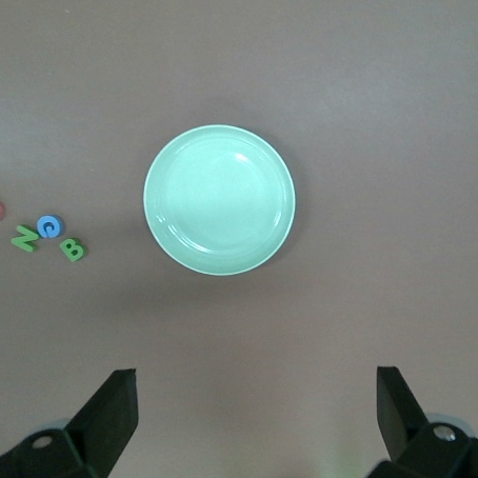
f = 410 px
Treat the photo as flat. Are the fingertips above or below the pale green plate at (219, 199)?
below
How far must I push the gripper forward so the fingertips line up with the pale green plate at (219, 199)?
401 millimeters
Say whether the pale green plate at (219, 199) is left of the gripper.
yes
